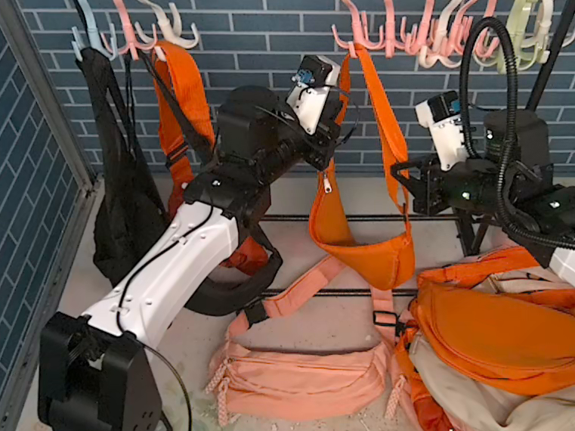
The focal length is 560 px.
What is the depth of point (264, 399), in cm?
86.6
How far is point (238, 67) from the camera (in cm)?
105.7
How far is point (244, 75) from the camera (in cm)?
106.8
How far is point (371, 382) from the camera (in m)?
0.87
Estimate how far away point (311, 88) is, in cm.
66.4
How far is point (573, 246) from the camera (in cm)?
54.3
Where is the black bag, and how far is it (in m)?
(134, 203), 0.875 m
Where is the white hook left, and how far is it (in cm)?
(165, 30), 72.8 cm
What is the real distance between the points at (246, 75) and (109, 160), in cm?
38.8
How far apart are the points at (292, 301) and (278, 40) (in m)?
0.47
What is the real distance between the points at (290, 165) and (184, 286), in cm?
22.5
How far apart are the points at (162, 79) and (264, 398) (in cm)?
49.4
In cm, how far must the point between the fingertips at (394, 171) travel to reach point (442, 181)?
10.2
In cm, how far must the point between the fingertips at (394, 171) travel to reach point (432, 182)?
10.7
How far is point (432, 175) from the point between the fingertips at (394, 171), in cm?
10.8
